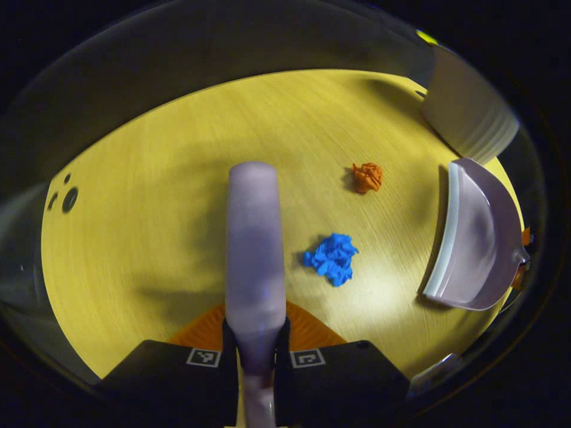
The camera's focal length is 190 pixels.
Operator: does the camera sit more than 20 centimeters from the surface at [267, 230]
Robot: No
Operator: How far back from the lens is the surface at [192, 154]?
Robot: 19.4 centimeters from the camera.
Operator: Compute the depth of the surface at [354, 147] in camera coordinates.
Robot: Depth: 20.7 centimeters.
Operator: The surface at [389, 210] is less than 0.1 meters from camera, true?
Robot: No
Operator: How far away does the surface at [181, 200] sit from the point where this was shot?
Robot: I'd estimate 17.3 centimeters.
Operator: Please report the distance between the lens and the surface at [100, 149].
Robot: Its depth is about 20.2 centimeters.
